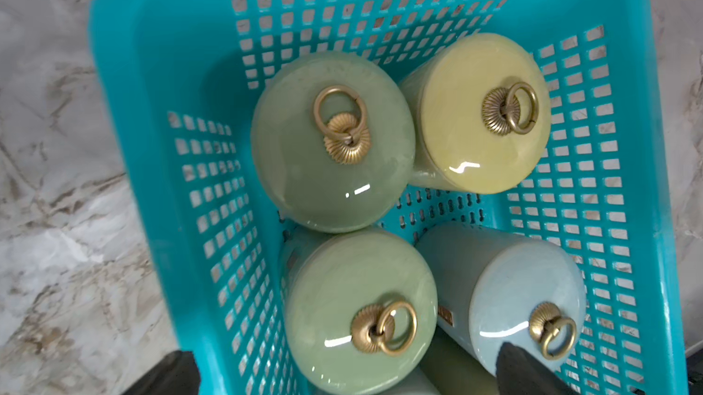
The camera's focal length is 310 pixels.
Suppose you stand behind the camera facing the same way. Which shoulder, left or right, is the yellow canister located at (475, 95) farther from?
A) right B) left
B) left
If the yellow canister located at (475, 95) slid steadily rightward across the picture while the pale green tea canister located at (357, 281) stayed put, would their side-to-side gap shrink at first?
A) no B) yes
A) no
